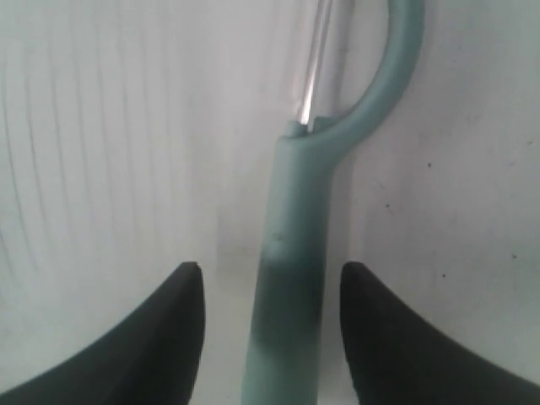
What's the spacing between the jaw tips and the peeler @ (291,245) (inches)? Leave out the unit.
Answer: 0.7
